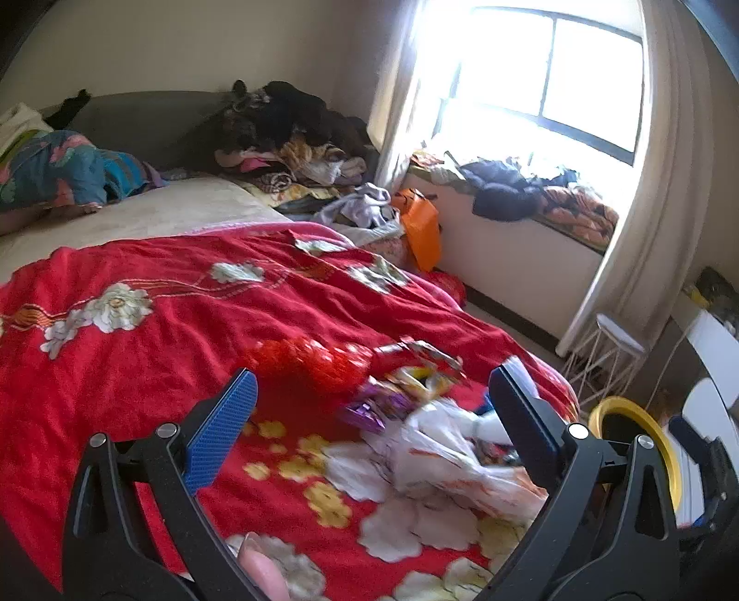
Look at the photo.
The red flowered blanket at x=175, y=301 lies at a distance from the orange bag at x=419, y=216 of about 54.9 inches.
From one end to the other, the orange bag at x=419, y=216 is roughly 19.3 inches.
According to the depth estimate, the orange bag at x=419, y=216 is 61.1 inches from the camera.
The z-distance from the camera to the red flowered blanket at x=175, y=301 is 14.5 inches.
